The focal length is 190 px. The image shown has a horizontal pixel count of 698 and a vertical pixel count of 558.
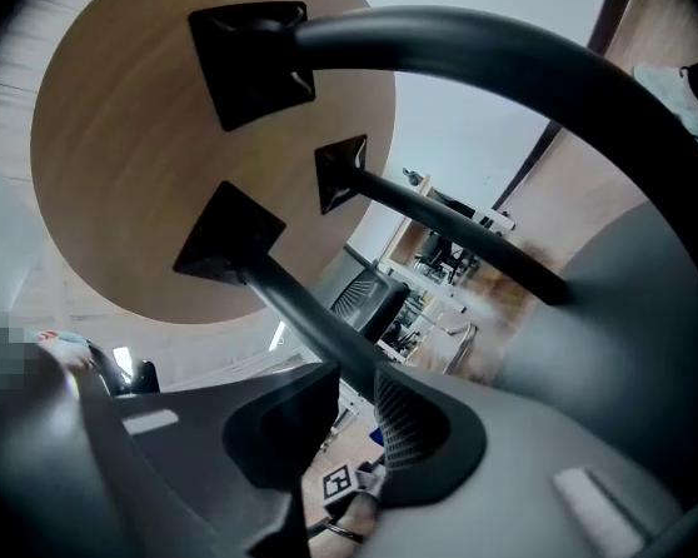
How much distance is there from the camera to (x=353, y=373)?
0.252 m

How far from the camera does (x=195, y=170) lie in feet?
0.829

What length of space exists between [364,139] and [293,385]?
0.643 metres

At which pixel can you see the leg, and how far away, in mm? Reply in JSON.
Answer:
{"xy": [299, 313], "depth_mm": 299}

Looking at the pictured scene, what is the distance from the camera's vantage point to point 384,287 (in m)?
0.972

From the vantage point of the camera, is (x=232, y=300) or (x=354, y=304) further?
(x=354, y=304)

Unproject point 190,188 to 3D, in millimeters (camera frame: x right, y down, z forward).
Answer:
(-285, -158, 266)

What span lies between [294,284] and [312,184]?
30.5cm

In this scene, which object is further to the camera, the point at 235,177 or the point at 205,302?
the point at 205,302

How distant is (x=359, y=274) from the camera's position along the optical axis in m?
1.038

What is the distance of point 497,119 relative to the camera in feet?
3.054

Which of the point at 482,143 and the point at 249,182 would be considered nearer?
the point at 249,182

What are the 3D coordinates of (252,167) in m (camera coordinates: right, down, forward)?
(-0.198, -0.224, 0.329)

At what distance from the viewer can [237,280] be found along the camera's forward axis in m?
0.494

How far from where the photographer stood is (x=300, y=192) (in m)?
0.469

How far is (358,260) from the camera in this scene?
1.042 metres

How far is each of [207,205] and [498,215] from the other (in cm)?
152.4

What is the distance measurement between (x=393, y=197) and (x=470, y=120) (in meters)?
1.534
